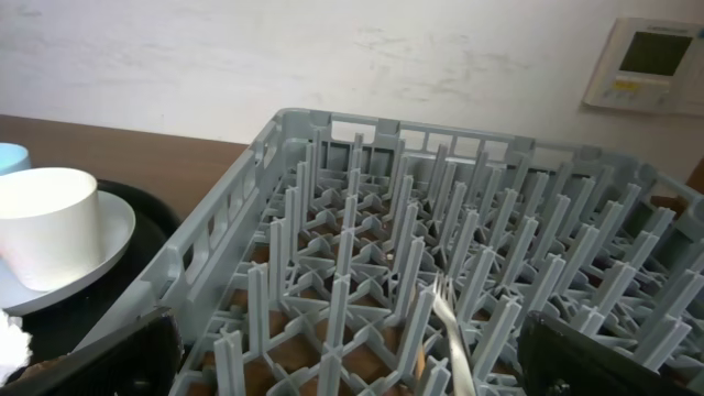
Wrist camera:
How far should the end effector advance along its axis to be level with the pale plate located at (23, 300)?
Around 14.3 cm.
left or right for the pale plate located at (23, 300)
Left.
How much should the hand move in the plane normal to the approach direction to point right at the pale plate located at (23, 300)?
25.4 cm to the left, 11.7 cm down.
